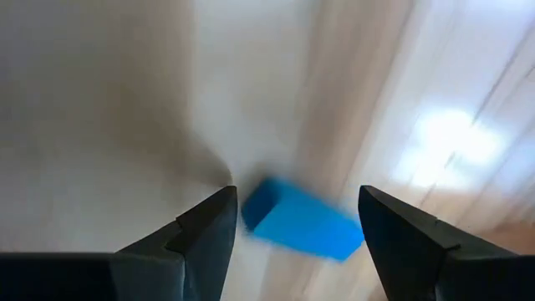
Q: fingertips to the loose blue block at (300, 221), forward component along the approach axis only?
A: Estimated 9 millimetres.
